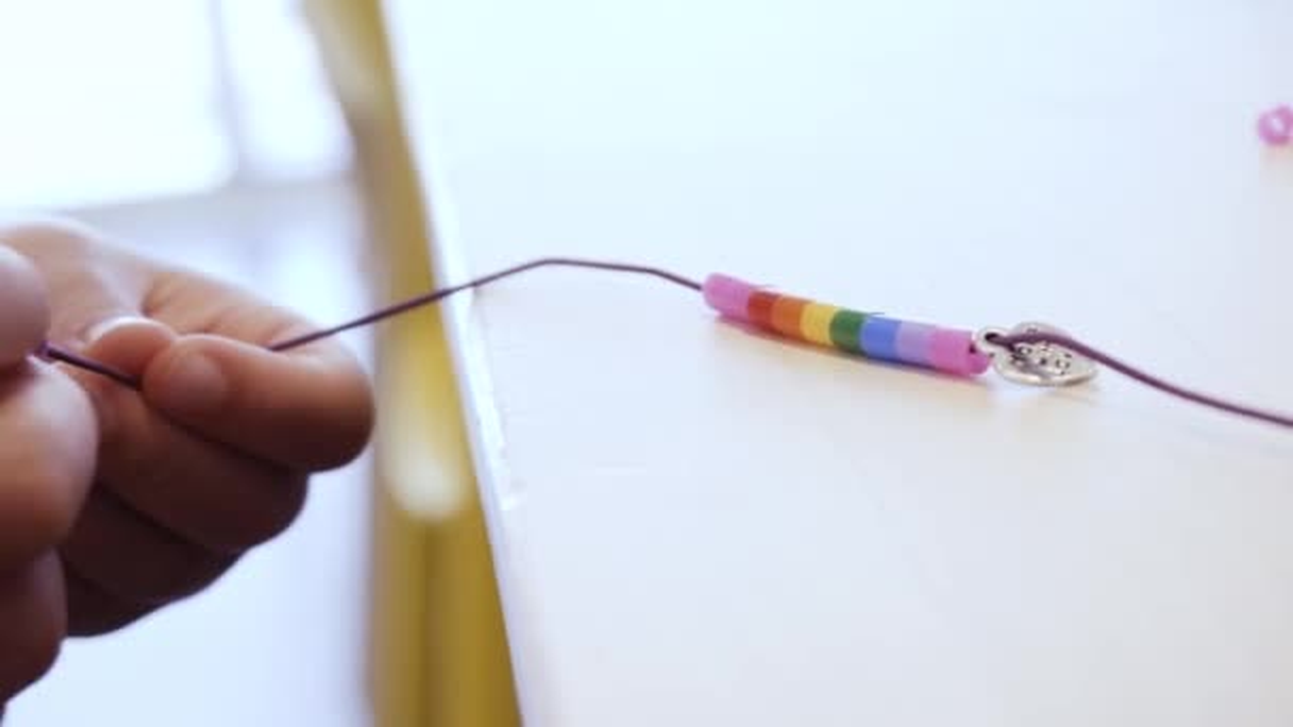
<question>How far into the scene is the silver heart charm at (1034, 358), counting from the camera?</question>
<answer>29.4 centimetres</answer>
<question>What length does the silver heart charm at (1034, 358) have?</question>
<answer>1.6 centimetres</answer>
